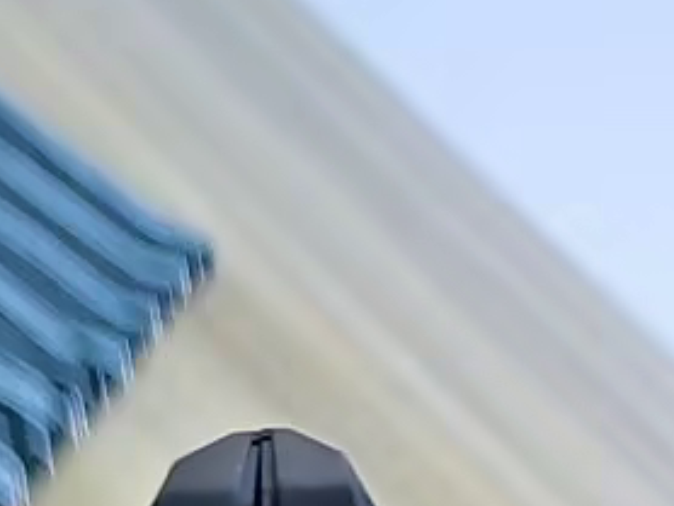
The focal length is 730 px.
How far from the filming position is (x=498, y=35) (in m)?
0.560

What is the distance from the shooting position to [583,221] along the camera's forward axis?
57.6cm

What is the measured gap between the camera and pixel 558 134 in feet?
1.854

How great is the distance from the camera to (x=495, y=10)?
55.6 centimetres
